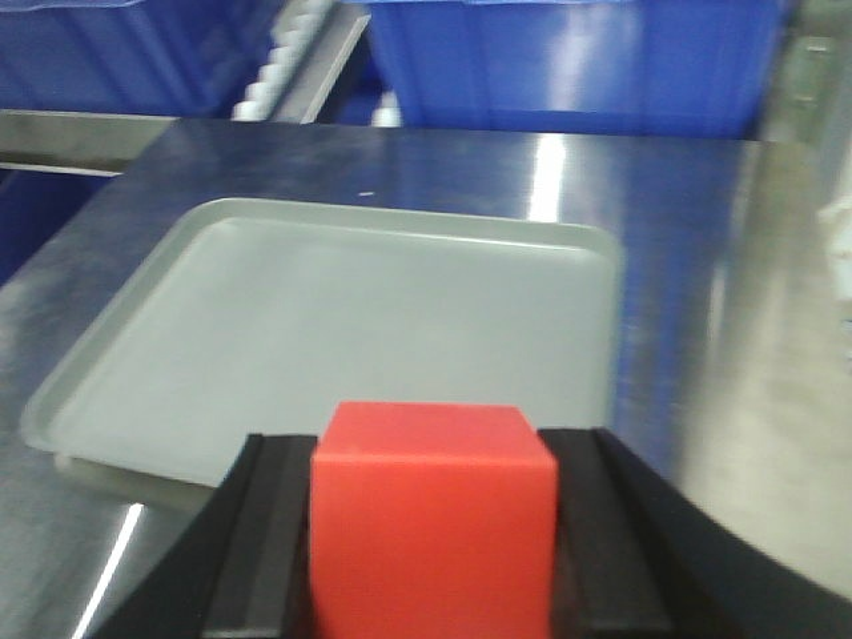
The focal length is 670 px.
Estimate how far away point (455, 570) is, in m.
0.086
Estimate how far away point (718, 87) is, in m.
0.547
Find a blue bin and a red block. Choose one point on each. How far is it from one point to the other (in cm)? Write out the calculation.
Blue bin: pixel (637, 67), depth: about 54.7 cm
Red block: pixel (433, 495), depth: about 8.5 cm
Difference in the image plane: about 27.3 cm
Depth difference = 54.7 - 8.5 = 46.2 cm
Distance = sqrt(difference in the image plane^2 + depth difference^2) = sqrt(27.3^2 + 46.2^2) = 53.7 cm
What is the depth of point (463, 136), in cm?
57.4
